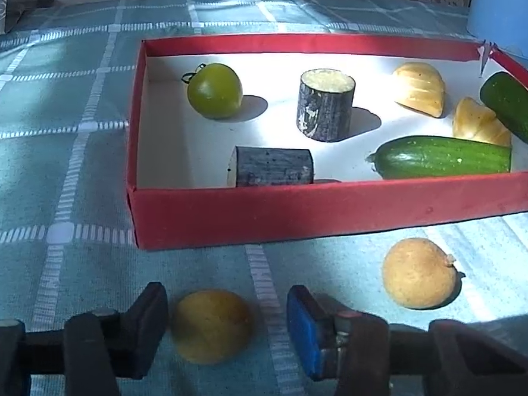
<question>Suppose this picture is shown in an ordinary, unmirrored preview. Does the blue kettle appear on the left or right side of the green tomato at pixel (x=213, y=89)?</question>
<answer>right</answer>
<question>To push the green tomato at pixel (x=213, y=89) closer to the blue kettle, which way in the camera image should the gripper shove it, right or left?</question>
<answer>right</answer>
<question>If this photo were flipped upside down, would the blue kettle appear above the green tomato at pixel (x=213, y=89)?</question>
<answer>no</answer>
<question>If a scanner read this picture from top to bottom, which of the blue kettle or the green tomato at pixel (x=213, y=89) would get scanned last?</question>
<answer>the green tomato</answer>
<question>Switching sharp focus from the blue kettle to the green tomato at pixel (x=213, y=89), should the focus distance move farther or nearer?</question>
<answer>nearer</answer>
